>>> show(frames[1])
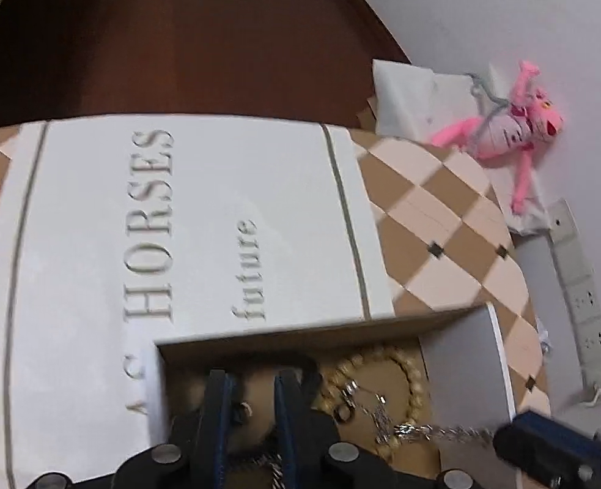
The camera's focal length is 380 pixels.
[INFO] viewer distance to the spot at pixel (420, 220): 29.6 centimetres.
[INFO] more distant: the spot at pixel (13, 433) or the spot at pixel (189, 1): The spot at pixel (189, 1).
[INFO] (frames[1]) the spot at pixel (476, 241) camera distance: 31.0 centimetres.
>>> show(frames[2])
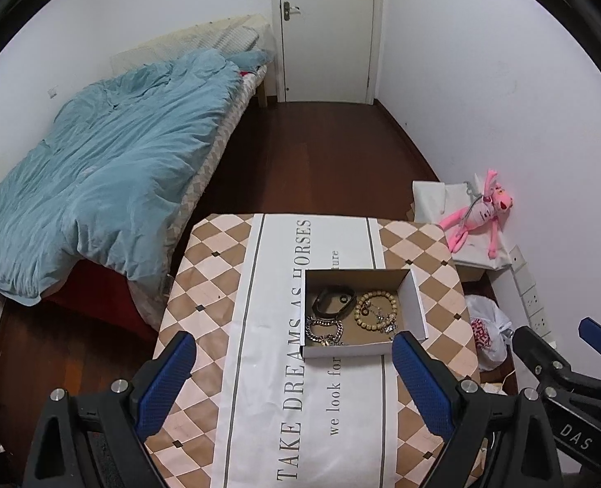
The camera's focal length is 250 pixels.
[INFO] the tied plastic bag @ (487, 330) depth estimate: 60.7 centimetres.
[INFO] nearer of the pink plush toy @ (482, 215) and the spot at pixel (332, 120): The pink plush toy @ (482, 215).
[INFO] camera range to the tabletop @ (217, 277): 44.7 centimetres.
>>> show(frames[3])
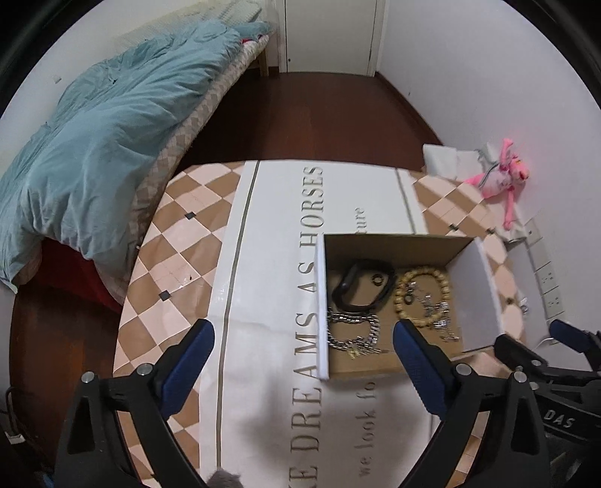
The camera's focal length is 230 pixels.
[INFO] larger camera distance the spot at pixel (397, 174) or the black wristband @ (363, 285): The spot at pixel (397, 174).
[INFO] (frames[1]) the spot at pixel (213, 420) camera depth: 8.8 centimetres.
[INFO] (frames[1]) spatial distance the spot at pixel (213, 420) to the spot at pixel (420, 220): 25.0 centimetres.
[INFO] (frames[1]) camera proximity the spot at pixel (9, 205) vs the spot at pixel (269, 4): The spot at pixel (9, 205).
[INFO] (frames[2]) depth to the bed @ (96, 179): 39.8 centimetres.
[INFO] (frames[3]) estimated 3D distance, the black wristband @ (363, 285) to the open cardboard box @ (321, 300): 9.4 centimetres.
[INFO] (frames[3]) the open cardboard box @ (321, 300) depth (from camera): 16.9 centimetres.
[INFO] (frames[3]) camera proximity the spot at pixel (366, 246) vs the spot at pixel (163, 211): The spot at pixel (366, 246).
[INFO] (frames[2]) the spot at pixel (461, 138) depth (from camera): 96.9 centimetres.
